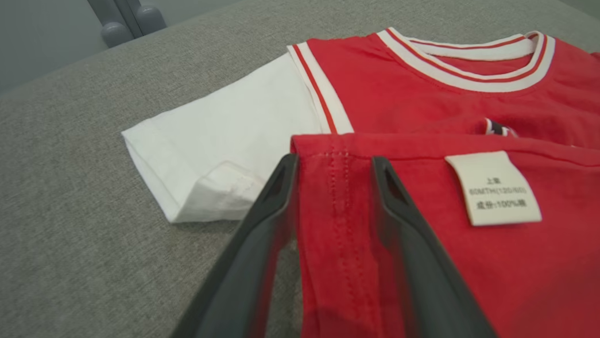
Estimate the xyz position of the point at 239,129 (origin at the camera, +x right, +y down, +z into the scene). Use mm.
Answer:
(-35, -23, 162)

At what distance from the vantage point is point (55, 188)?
14.8 centimetres

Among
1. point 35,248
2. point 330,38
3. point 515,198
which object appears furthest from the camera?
point 330,38

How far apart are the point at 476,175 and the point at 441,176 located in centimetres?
1.2

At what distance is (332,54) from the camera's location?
0.20 metres

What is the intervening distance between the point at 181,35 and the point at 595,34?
1.328 ft

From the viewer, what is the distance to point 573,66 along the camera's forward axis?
196 millimetres

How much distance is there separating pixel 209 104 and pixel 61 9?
410 millimetres

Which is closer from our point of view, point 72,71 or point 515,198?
point 515,198

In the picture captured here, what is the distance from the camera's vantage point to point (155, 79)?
191mm

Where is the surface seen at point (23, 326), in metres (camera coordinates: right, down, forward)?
(-0.109, 0.062, 0.117)

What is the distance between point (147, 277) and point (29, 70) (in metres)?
0.49

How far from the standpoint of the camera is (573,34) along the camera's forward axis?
0.24 metres

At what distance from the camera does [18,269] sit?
0.13 m

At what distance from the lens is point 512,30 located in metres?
0.24

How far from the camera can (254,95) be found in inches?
6.97

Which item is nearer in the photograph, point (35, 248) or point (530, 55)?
point (35, 248)

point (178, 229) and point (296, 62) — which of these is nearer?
point (178, 229)

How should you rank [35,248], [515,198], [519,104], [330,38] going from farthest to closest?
[330,38], [519,104], [35,248], [515,198]

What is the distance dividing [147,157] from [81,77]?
0.311ft

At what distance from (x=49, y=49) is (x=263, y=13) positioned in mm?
387

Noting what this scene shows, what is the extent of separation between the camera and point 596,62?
20.0 centimetres

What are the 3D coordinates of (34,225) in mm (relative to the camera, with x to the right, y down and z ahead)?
(-124, 26, 138)
